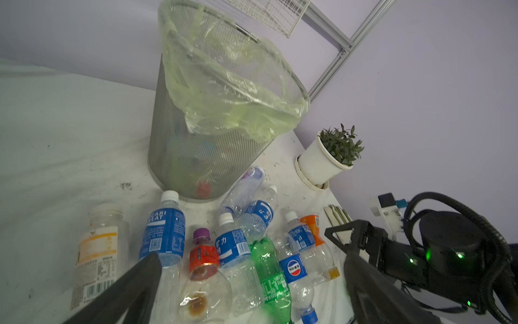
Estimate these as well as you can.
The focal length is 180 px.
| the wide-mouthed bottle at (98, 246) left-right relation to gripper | left |
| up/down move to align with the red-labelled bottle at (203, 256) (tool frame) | 18.3 cm down |
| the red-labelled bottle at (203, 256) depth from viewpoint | 30.1 cm |
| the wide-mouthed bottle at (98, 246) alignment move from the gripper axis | 20.4 cm left and 11.7 cm down |
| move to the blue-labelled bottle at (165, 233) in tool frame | 13.5 cm left, 13.5 cm down and 14.4 cm forward |
